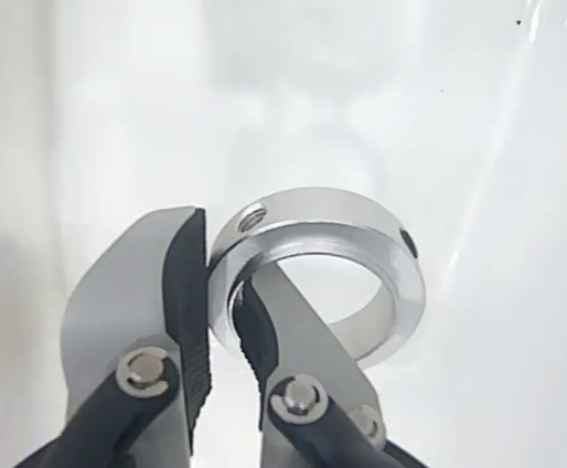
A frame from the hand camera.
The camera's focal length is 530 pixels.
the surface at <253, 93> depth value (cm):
20.3
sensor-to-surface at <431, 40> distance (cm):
19.4
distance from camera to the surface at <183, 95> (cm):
20.4
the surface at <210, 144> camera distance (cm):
21.1
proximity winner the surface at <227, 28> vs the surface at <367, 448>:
surface at <367, 448>
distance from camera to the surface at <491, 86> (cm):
19.9
